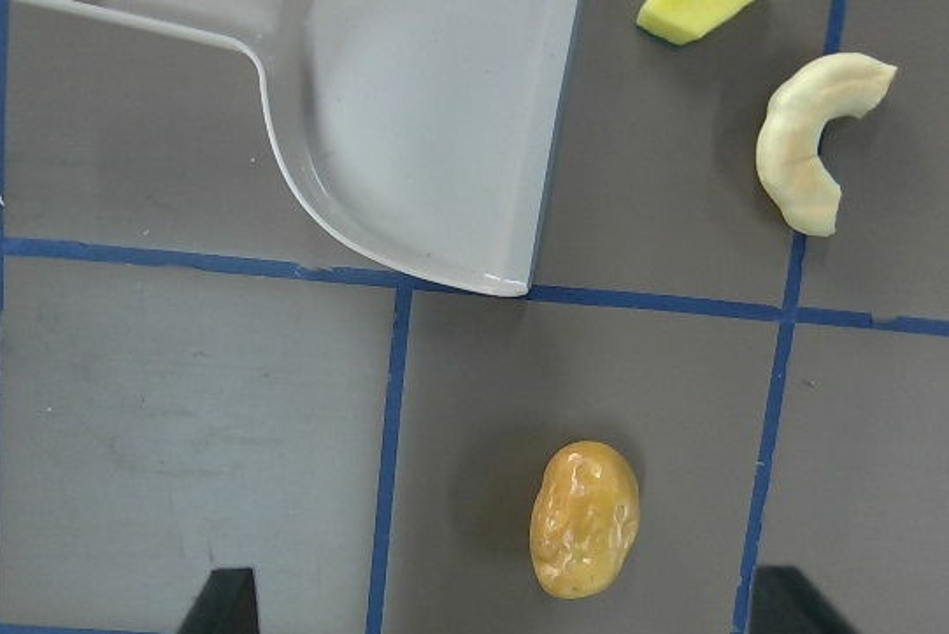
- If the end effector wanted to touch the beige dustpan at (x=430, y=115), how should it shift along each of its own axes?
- Left: 1.1 inches, up: 5.1 inches, forward: 13.7 inches.
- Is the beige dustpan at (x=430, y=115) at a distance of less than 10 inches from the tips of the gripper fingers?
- No.
